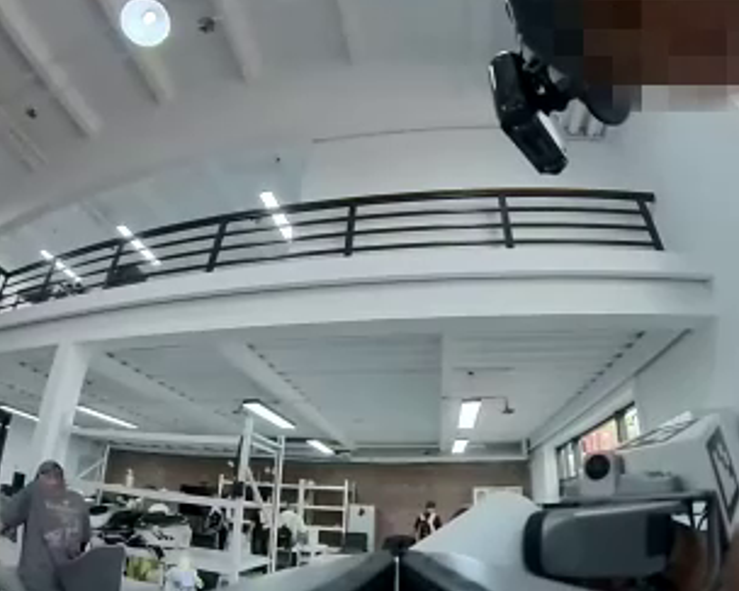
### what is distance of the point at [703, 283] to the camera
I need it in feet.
I'd say 7.1 feet.

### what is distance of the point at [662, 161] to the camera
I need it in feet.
I'd say 8.6 feet.

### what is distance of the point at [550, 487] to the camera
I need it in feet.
I'd say 15.2 feet.

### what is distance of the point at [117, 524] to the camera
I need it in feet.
I'd say 7.2 feet.

